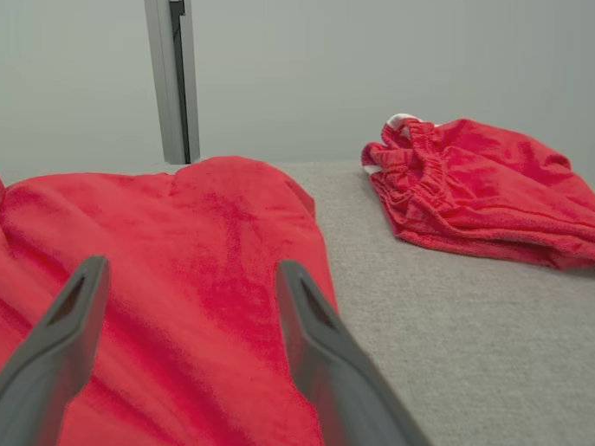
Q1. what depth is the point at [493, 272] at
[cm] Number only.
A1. 28.9

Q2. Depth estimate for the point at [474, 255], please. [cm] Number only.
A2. 30.1

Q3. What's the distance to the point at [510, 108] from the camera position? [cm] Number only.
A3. 73.4

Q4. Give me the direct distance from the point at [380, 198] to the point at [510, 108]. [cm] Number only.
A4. 48.1

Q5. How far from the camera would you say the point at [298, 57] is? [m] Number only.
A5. 0.662

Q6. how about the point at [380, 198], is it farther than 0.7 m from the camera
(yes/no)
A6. No

